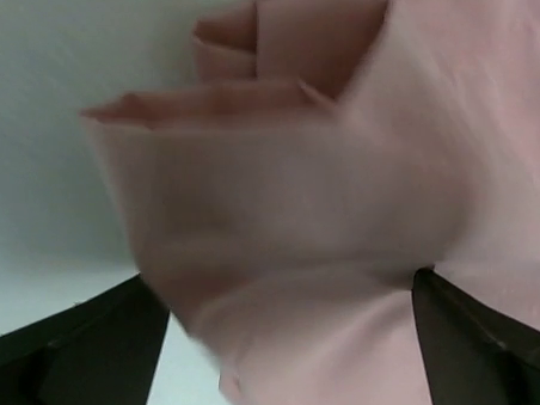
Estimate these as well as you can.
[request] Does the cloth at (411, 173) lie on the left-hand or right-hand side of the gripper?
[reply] right
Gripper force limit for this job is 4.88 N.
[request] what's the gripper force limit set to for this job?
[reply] The gripper force limit is 4.88 N.
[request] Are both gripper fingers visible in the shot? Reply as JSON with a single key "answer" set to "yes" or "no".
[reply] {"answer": "yes"}
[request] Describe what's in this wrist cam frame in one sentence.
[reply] A blurry close-up of pink, folded fabric over a pale surface, with two dark gripper fingers at the lower left and lower right edges.
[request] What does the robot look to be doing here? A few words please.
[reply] Handling or folding pink cloth
